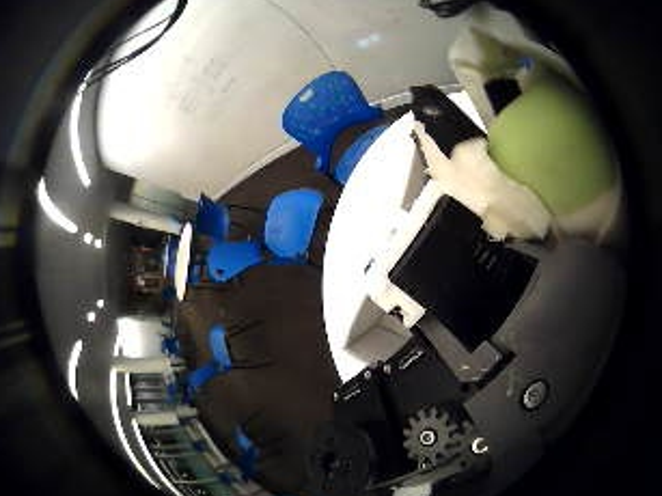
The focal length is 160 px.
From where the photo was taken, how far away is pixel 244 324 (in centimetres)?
185.9

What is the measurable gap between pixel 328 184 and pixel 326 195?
0.121 meters

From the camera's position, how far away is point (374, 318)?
0.868 ft

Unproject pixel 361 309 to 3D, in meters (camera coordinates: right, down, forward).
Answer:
(0.039, 0.079, 0.200)

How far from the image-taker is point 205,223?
124.9 centimetres

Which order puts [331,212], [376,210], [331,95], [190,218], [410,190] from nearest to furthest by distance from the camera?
1. [410,190]
2. [376,210]
3. [331,95]
4. [331,212]
5. [190,218]

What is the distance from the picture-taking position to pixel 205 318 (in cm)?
257.1

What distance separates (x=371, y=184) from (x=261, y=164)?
101.81 inches

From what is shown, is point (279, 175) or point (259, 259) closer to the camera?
point (259, 259)

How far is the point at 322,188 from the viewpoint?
1580 millimetres

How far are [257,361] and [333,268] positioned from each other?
2.035m

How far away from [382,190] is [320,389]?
1.679m

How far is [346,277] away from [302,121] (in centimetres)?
74.0

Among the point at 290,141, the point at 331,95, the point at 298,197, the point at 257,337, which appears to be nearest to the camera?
the point at 331,95

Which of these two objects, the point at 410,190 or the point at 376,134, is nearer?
the point at 410,190

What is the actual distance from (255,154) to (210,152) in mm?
772

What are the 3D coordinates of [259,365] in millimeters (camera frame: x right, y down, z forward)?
(-725, 1210, 1354)

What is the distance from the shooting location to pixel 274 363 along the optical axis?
150.4 centimetres

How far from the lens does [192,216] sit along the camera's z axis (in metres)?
3.051

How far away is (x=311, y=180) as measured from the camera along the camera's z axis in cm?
168.3

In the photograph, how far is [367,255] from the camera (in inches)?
14.48

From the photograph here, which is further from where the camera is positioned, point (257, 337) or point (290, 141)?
point (290, 141)

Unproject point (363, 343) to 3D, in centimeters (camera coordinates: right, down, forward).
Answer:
(5.0, 15.0, 22.9)
